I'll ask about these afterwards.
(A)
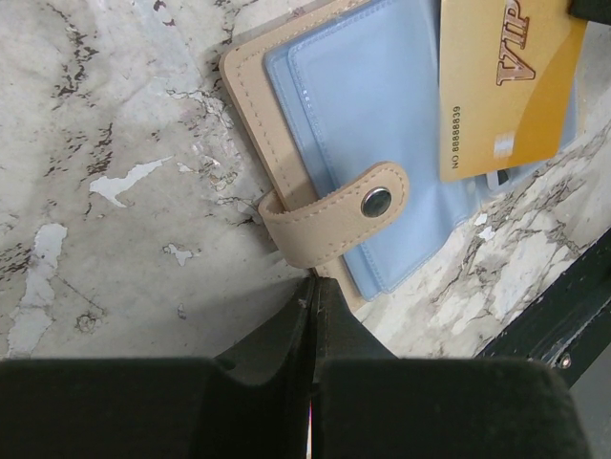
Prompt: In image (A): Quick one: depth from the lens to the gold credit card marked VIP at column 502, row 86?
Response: 5.7 inches

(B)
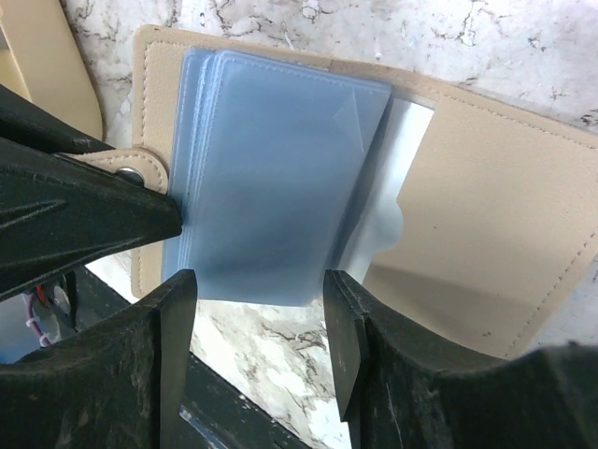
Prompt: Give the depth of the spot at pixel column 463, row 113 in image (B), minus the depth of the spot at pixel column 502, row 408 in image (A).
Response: 3.9 inches

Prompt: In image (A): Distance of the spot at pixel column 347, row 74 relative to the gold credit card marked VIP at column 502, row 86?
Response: 2.4 inches

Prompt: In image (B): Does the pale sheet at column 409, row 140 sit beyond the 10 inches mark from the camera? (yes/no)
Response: no

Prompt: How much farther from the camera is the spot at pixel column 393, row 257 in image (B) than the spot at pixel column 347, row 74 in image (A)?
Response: 1.3 inches

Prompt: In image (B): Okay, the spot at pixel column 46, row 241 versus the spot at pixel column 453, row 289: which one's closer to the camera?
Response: the spot at pixel column 46, row 241

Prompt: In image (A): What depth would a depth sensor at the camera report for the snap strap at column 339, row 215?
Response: 4.5 inches

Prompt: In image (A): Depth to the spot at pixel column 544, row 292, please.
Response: 9.8 inches

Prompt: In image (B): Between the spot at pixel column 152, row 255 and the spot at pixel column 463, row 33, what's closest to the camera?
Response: the spot at pixel column 463, row 33

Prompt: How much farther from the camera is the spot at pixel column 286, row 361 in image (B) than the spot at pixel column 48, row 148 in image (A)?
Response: 4.6 inches

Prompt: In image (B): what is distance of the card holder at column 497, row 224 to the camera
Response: 5.3 inches

